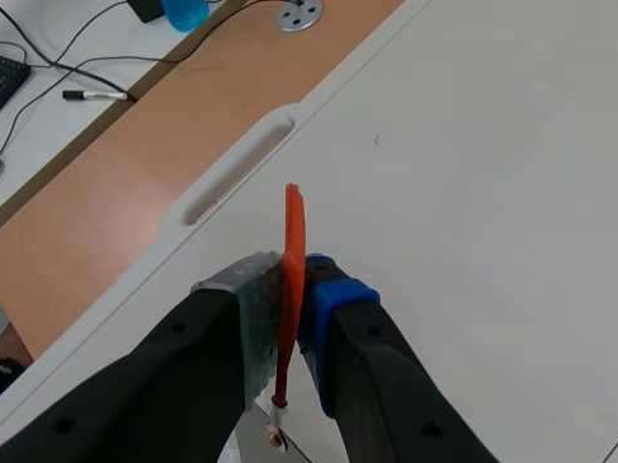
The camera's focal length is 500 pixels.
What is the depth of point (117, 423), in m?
0.065
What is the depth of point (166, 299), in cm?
31.4
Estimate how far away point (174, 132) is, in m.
0.727
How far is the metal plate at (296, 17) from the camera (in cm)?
79.2
